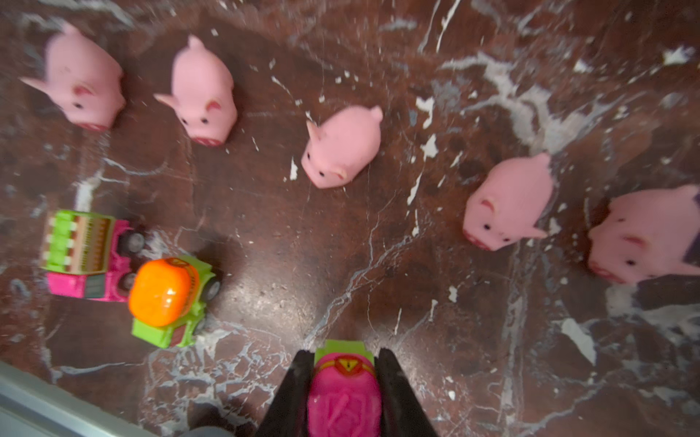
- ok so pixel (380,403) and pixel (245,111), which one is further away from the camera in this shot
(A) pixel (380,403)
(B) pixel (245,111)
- B
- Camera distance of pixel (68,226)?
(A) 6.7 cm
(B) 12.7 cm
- B
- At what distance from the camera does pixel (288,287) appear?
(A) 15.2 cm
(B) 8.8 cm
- A
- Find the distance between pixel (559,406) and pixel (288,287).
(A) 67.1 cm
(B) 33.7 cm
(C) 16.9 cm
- C
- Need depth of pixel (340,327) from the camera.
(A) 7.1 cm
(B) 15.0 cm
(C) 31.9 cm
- B
